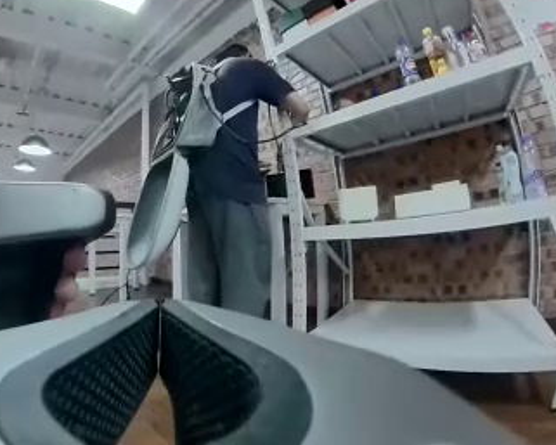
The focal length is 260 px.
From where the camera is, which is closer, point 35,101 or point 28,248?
point 28,248

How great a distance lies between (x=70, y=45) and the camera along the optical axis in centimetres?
153.2

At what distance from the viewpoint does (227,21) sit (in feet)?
6.226

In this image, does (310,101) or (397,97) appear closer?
(397,97)

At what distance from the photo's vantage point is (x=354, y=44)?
1078mm

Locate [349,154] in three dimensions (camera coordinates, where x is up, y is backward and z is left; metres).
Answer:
(0.349, -1.457, -0.393)

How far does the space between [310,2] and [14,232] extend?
1290 millimetres

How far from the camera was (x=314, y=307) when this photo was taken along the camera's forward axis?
63.48 inches

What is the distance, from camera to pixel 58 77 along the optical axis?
208.9 cm

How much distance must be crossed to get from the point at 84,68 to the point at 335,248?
10.449 feet

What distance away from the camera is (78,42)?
62.71 inches

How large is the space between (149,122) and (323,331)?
2.682 meters

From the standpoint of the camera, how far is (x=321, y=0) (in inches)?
35.86

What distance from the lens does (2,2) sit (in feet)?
2.848

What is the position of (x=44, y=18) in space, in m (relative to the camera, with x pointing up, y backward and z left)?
(1.882, -1.252, 1.961)

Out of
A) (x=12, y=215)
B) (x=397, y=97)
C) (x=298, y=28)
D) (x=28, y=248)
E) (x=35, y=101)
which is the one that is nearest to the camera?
(x=12, y=215)

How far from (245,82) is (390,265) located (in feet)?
3.617

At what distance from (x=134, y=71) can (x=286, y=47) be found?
82.06 inches

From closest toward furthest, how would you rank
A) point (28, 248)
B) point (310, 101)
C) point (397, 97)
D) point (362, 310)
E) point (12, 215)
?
1. point (12, 215)
2. point (28, 248)
3. point (397, 97)
4. point (362, 310)
5. point (310, 101)

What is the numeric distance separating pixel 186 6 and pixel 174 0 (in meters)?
0.243

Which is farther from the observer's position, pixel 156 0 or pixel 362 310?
pixel 156 0

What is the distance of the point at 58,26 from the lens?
4.539 ft

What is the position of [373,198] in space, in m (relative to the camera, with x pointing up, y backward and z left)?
(0.079, -0.990, -0.343)
